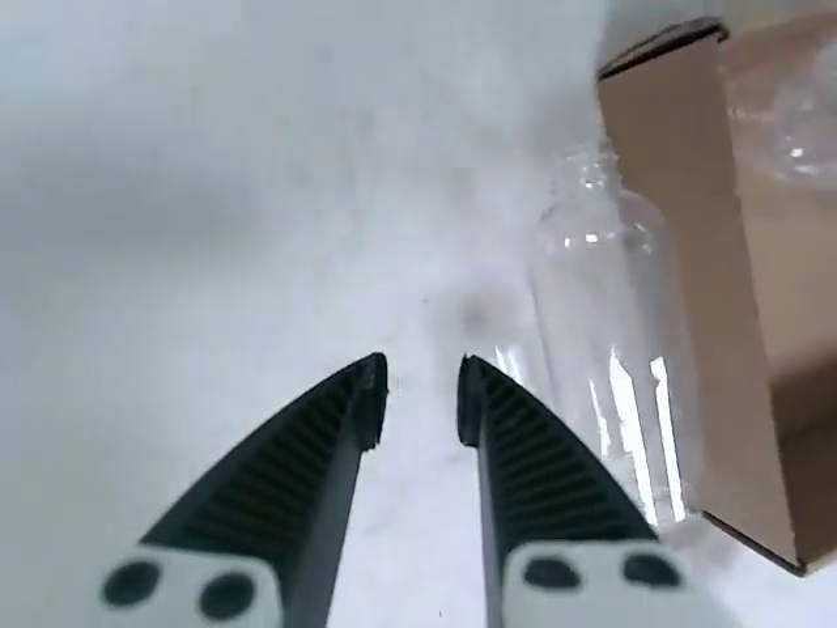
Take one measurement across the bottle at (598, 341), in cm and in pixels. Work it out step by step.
Real size ≈ 4.4 cm
Endpoints: (546, 351), (685, 327)
Apparent size = √((685 - 546)² + (351 - 327)²) = 141 px
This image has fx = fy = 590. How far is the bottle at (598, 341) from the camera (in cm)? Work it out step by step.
Distance from the camera = focal length · real size / apparent size = 590 · 4.4 / 141 = 18.4 cm
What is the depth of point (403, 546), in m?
0.192
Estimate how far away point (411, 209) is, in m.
0.183
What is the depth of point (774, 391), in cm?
23.2
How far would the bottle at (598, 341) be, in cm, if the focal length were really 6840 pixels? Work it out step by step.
Distance from the camera = focal length · real size / apparent size = 6840 · 4.4 / 141 = 213.4 cm
